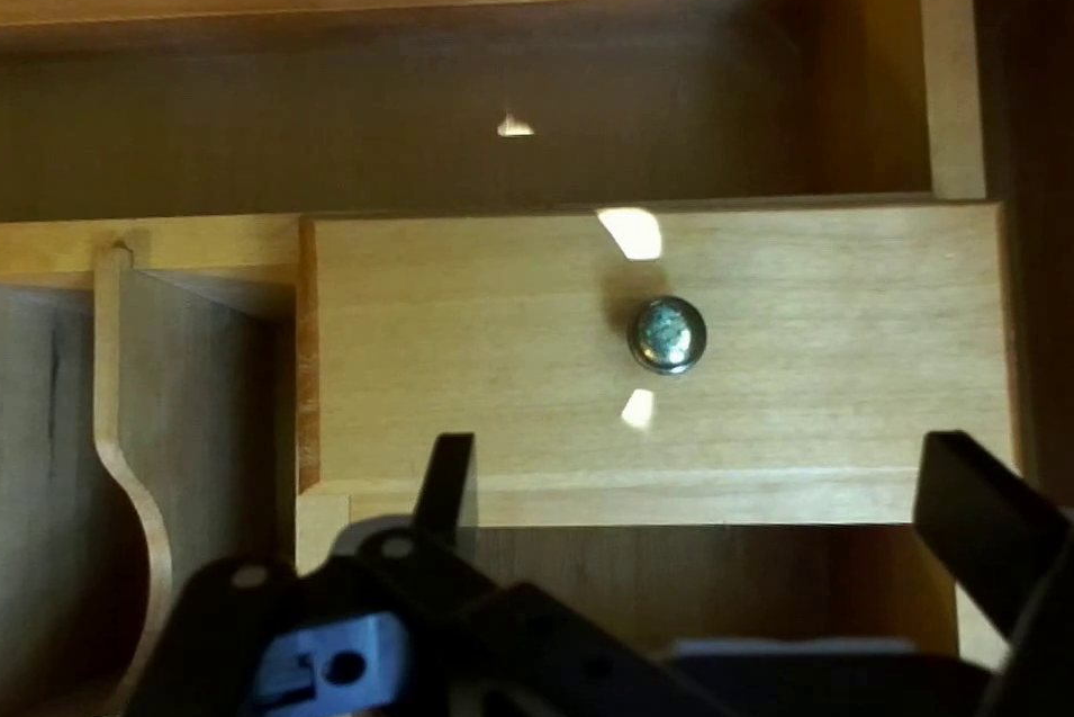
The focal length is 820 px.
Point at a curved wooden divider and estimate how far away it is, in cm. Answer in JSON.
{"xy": [108, 397], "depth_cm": 26.9}
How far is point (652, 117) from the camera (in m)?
0.428
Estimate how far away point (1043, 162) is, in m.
0.390
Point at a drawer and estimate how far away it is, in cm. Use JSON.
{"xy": [486, 365], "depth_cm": 25.4}
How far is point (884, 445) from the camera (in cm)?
25.4
